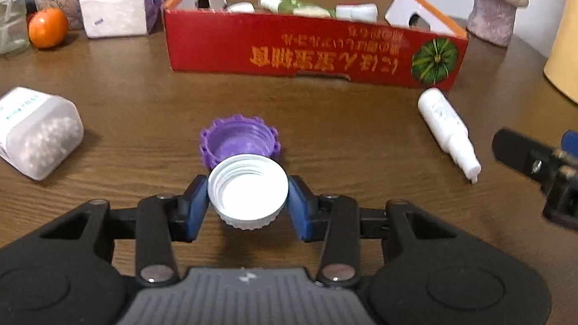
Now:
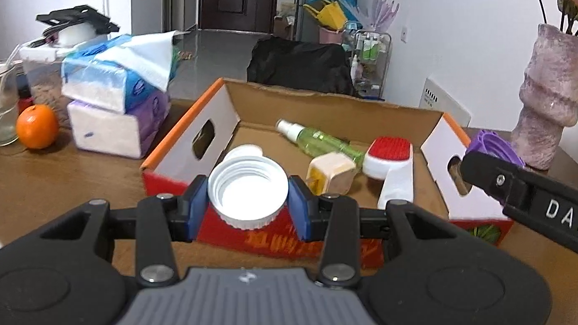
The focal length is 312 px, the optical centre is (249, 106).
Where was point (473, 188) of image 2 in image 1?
[431, 30]
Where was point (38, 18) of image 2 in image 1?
out of view
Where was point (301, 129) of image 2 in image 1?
[280, 1]
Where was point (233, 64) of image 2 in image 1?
out of view
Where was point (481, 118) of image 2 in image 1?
hidden
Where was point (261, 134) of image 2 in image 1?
hidden
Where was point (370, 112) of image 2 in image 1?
out of view
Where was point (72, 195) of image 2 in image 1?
[92, 66]
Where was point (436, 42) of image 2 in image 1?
out of view
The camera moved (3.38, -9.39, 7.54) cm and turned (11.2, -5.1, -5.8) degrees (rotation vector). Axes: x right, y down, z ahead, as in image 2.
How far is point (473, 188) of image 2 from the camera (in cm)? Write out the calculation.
Same point in image 1: (431, 30)
Lens distortion: too large to triangulate
Depth ≈ 26.1 cm
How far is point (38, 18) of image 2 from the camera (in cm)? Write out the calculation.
Same point in image 1: out of view, so can't triangulate
Depth ≈ 37.8 cm
